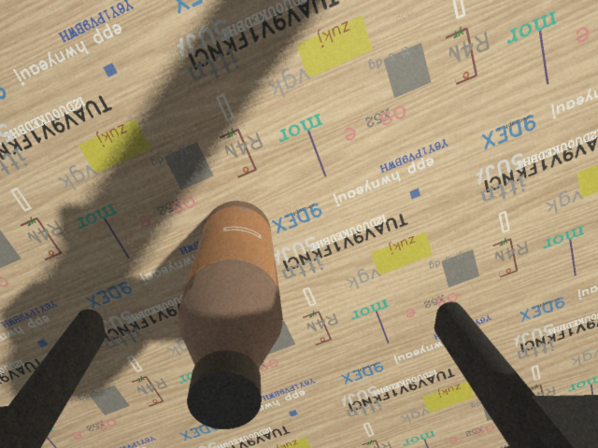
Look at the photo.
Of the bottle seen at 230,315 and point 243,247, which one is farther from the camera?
Point 243,247, I'd say.
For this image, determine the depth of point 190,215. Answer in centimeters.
About 31.1 centimeters from the camera.
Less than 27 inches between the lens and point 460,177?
yes
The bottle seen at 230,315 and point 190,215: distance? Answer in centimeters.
Approximately 15.3 centimeters.
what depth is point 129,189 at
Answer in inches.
Looks like 11.7 inches.
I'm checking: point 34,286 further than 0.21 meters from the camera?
yes
